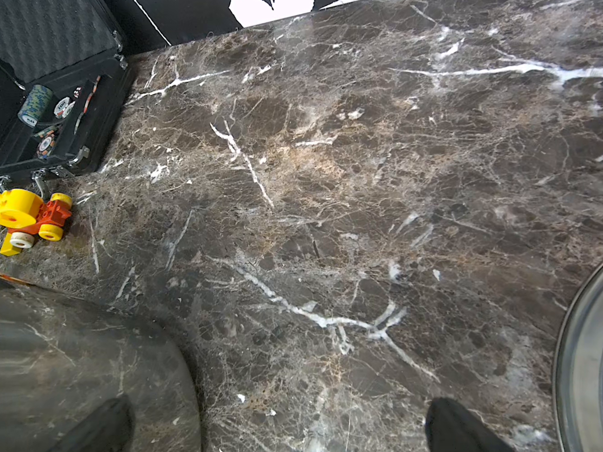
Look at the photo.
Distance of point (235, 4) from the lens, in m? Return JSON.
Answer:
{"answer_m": 0.480}
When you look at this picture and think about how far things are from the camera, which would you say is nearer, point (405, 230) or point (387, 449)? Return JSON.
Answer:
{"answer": "point (387, 449)"}
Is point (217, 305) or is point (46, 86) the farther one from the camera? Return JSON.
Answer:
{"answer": "point (46, 86)"}
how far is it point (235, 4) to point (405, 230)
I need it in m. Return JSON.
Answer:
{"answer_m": 0.436}
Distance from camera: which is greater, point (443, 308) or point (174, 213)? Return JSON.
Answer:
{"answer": "point (174, 213)"}
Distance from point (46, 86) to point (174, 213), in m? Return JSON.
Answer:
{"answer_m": 0.461}
